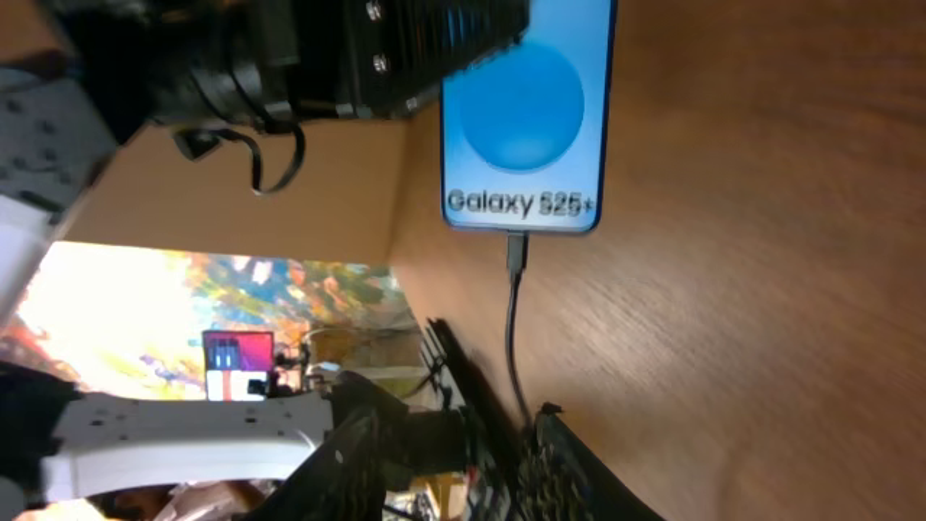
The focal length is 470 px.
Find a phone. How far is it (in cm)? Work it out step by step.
Position in the image: (525, 103)
Edges: (442, 108), (607, 118)
Size in the image = sqrt((607 - 442)^2 + (118 - 108)^2) = 165 px
Real size ≈ 7.4 cm
Distance = focal length * real size / size in the image = 470 * 7.4 / 165 = 21.1 cm
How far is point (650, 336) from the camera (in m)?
0.294
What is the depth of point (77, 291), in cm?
224.4
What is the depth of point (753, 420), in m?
0.229
